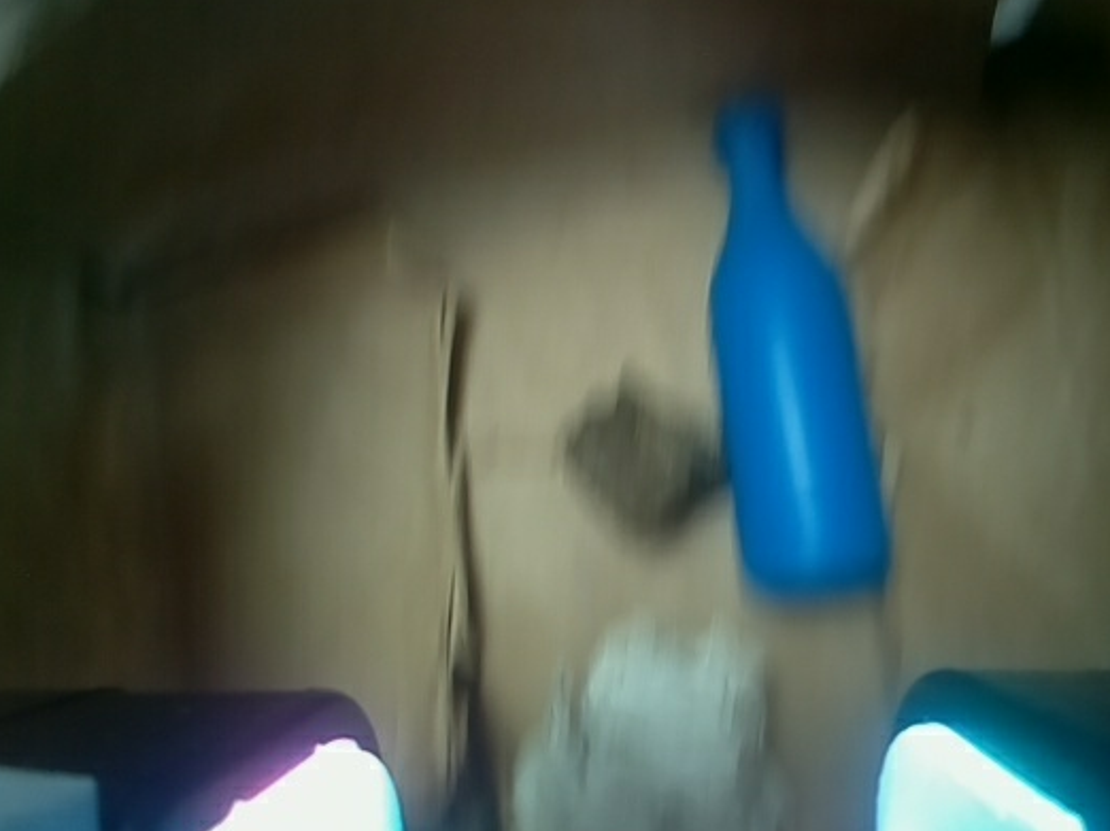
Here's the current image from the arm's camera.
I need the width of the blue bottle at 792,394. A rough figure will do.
~30 mm

